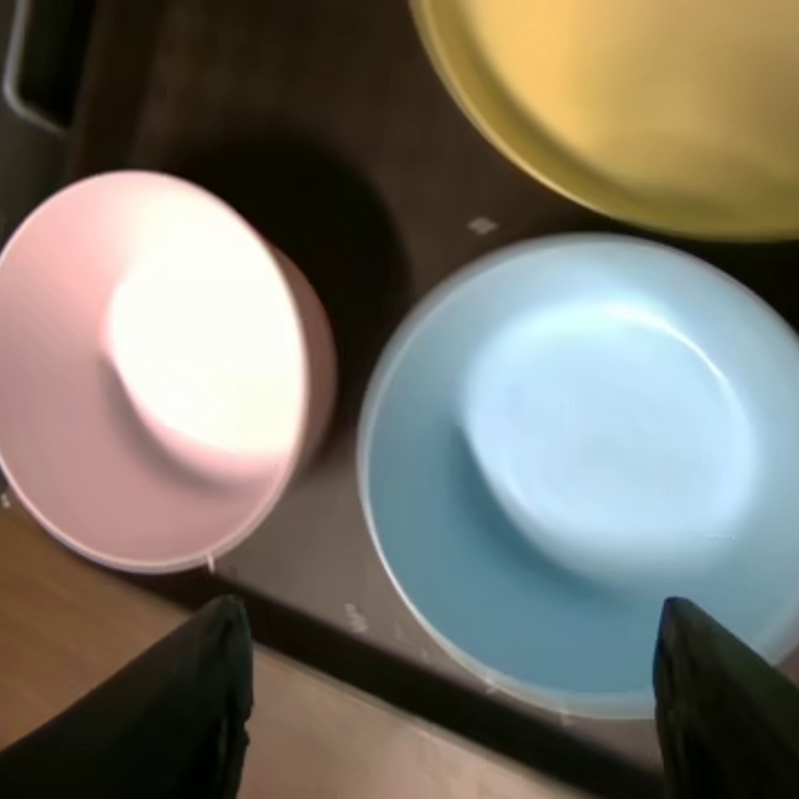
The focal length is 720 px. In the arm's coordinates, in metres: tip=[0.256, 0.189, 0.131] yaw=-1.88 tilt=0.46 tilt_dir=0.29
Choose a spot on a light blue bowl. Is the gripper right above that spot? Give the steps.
Light blue bowl: pixel (607, 473)
Spot straight below the gripper: (563, 485)
Offset right in the picture ≈ 0.013 m
Offset up in the picture ≈ 0.005 m
Picture right, in the arm's axes = (cos(yaw), sin(yaw)) = (cos(-1.88), sin(-1.88)) = (-0.304, -0.953)
Picture up, in the arm's axes = (-sin(yaw), cos(yaw)) = (0.953, -0.304)
Move = offset right × picture right + offset up × picture up = 0.013 × (-0.304, -0.953) + 0.005 × (0.953, -0.304) = (0.001, -0.014) m
Target = tip + move = (0.256, 0.189) + (0.001, -0.014) = (0.257, 0.175) m
Distance to move = √(0.001² + (-0.014)²) = 0.014 m
Lined up (within 0.02 m)? 0.014 < 0.02, so yes
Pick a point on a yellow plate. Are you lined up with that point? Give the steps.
Yellow plate: pixel (724, 118)
Spot straight below the gripper: (563, 485)
Offset right in the picture ≈ 0.046 m
Offset up in the picture ≈ 0.110 m
Picture right, in the arm's axes = (cos(yaw), sin(yaw)) = (cos(-1.88), sin(-1.88)) = (-0.304, -0.953)
Picture up, in the arm's axes = (-sin(yaw), cos(yaw)) = (0.953, -0.304)
Move = offset right × picture right + offset up × picture up = 0.046 × (-0.304, -0.953) + 0.110 × (0.953, -0.304) = (0.091, -0.077) m
Target = tip + move = (0.256, 0.189) + (0.091, -0.077) = (0.347, 0.112) m
Distance to move = √(0.091² + (-0.077)²) = 0.119 m
Lined up (within 0.02 m)? 0.119 ≥ 0.02, so no
